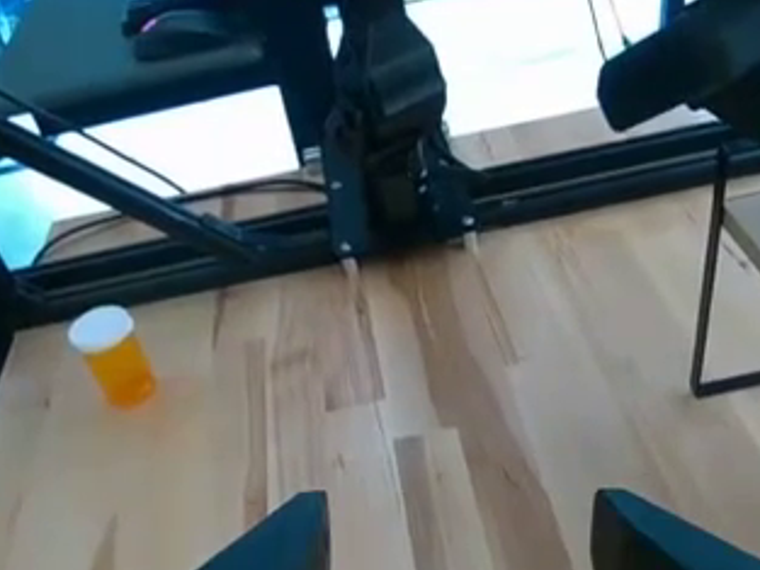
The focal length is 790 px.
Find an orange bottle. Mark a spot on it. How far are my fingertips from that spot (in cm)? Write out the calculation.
Where the fingertips would meet: pixel (474, 520), depth ≈ 10.9 cm
Orange bottle: pixel (105, 338), depth ≈ 55.8 cm
Ahead = object depth - fingertip depth = 55.8 - 10.9 = 44.9 cm
Right of the fingertips ≈ -21.8 cm
Down from the fingertips ≈ -5.3 cm
Straight-line distance = √(ahead² + right² + down²) = √(44.9² + (-21.8)² + (-5.3)²) = 50.2 cm
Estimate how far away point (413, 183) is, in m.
0.661
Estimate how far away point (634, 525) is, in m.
0.092
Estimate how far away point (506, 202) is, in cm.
68.8
